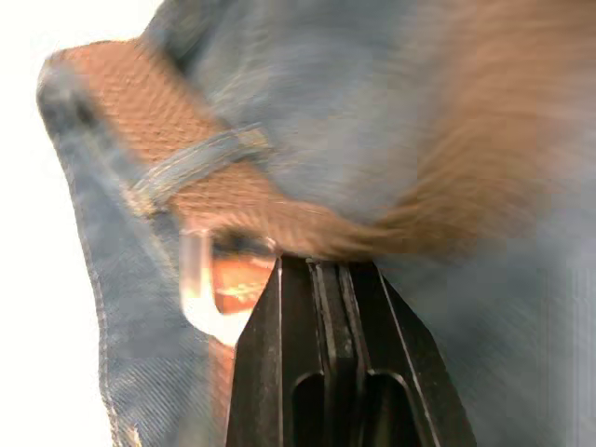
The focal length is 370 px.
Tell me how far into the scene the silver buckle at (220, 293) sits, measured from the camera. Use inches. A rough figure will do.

Estimated at 4in.

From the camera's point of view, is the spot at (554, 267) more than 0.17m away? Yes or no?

No

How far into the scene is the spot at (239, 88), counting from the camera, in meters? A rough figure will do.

Approximately 0.14m.

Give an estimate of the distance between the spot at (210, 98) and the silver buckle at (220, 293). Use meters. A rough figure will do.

Estimated: 0.08m.

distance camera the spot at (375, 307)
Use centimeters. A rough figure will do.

Maybe 7cm.

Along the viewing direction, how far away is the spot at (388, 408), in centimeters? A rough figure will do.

That's 6cm.

